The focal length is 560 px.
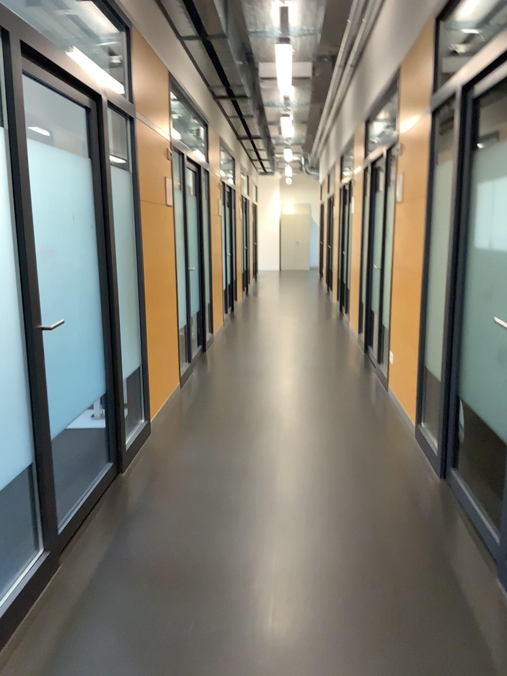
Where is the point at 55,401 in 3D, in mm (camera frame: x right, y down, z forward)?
(-848, 278, 2402)

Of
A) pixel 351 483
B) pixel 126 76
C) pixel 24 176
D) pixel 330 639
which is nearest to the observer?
pixel 330 639

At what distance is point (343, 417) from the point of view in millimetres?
4203

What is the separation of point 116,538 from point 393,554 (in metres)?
1.25

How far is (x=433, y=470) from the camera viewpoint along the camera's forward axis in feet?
10.8

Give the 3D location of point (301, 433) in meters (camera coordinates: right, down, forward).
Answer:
(0.32, 0.67, 3.88)

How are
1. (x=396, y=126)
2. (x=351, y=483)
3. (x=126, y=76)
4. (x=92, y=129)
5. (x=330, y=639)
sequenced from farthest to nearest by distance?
(x=396, y=126)
(x=126, y=76)
(x=351, y=483)
(x=92, y=129)
(x=330, y=639)

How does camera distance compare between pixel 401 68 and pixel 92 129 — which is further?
pixel 401 68

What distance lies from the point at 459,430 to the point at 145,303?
2229 mm

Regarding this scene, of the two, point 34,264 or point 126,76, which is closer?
point 34,264

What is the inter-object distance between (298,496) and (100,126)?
220 cm

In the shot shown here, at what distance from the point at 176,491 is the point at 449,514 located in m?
1.41

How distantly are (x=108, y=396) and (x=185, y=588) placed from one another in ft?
4.09

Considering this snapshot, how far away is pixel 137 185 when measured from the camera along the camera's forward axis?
3.70m

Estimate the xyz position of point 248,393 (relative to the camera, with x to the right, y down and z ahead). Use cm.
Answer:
(-5, 49, 477)

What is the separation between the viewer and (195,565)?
7.77 feet

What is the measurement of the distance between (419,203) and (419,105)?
0.80m

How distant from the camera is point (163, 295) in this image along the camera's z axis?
4.05m

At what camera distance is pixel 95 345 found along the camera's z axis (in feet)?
9.88

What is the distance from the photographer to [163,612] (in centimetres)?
208

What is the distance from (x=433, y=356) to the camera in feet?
11.7

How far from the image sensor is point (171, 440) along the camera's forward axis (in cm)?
379

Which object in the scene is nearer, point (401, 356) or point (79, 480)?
point (79, 480)
